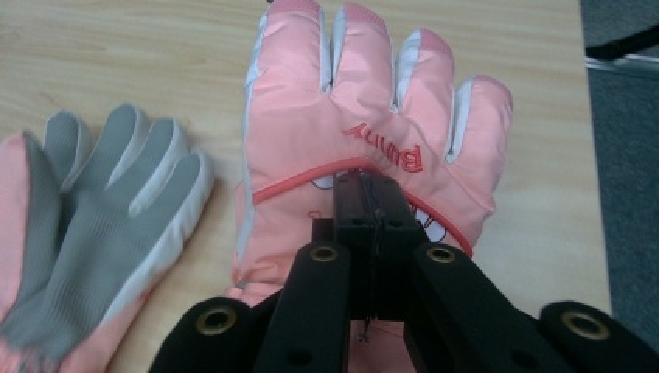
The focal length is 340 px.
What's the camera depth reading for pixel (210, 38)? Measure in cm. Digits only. 29.2
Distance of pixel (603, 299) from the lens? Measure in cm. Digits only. 17.5
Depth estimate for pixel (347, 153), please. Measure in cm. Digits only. 12.8
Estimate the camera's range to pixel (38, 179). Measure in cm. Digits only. 16.7
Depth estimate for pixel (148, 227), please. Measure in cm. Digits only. 18.3
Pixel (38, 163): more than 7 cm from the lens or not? yes
